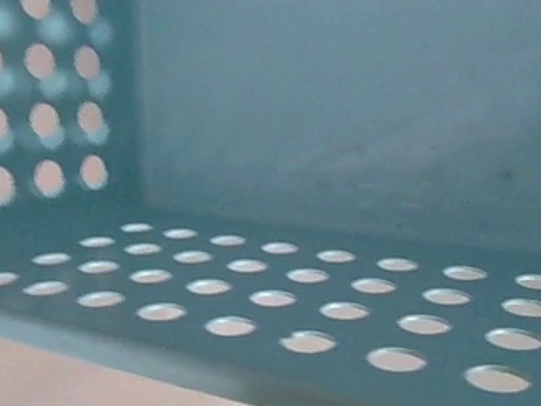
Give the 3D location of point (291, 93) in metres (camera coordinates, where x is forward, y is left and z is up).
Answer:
(0.175, -0.006, 0.029)

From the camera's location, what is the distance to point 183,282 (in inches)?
5.30

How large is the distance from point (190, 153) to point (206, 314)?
8.1 centimetres

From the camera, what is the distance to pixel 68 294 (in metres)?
0.127

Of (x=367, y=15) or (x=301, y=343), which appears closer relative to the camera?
(x=301, y=343)

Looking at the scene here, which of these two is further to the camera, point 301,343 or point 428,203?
point 428,203

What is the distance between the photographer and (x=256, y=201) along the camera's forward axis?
0.606ft

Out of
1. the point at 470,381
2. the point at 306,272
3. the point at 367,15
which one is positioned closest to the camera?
the point at 470,381

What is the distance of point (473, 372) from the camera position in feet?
0.320

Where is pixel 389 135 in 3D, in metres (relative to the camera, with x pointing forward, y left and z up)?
(0.164, -0.030, 0.017)

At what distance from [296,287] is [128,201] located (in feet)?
0.267

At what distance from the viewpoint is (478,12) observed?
15.0cm

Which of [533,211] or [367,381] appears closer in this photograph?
[367,381]

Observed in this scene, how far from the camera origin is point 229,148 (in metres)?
0.186

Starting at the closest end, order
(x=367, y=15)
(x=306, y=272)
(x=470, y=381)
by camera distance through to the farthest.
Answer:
(x=470, y=381)
(x=306, y=272)
(x=367, y=15)

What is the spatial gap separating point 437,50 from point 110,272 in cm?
9.1

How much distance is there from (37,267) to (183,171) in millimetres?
64

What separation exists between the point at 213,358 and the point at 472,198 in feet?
0.276

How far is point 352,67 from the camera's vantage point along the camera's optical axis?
0.166 m

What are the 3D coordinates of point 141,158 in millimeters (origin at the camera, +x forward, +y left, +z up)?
(199, 39, 13)

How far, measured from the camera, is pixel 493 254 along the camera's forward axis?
0.499ft

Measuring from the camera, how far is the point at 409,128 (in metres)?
0.162

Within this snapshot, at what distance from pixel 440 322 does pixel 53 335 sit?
6.9 cm
